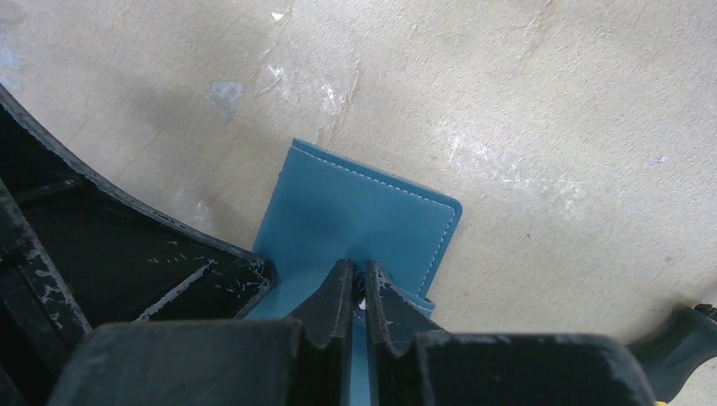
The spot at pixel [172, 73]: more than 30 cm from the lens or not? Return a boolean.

false

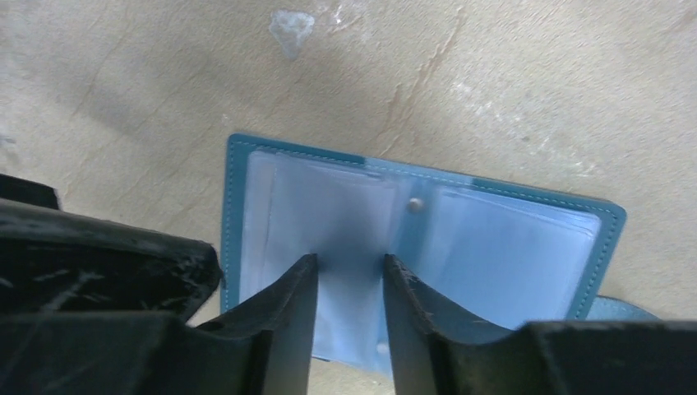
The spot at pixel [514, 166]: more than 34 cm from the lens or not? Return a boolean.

false

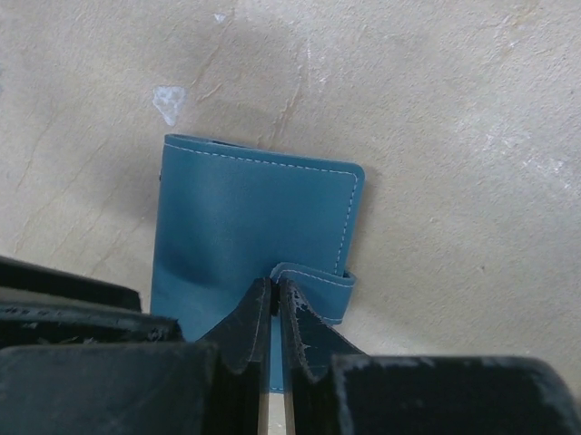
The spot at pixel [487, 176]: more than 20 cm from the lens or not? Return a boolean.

false

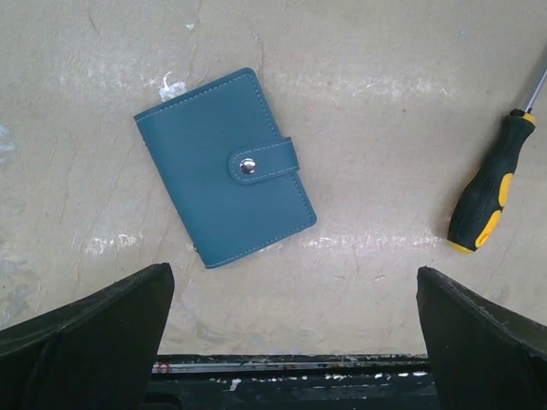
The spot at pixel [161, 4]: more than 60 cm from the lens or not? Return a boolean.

false

